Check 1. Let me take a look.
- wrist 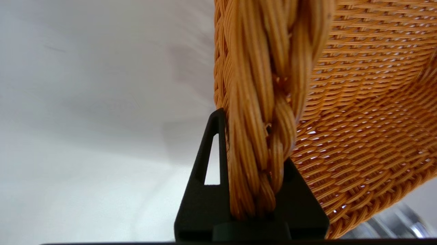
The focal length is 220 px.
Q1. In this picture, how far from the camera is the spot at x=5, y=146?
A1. around 161mm

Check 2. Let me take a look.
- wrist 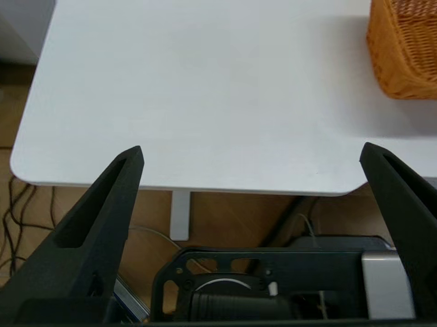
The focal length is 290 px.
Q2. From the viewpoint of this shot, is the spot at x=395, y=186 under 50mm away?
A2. no

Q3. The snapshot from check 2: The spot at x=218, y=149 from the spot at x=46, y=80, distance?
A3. around 236mm

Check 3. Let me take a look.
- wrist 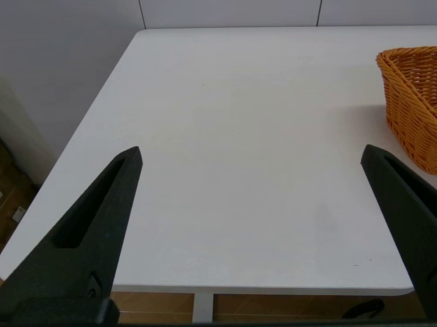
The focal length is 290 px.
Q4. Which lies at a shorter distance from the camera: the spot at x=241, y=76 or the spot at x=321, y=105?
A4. the spot at x=321, y=105

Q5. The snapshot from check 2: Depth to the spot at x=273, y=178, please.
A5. around 349mm

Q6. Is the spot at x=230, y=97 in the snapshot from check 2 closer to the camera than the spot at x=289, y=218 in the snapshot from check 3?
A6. no

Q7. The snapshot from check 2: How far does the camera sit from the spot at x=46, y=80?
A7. around 386mm

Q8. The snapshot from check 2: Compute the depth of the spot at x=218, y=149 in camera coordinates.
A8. around 360mm

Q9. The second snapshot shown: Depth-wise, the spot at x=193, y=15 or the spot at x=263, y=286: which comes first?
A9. the spot at x=263, y=286

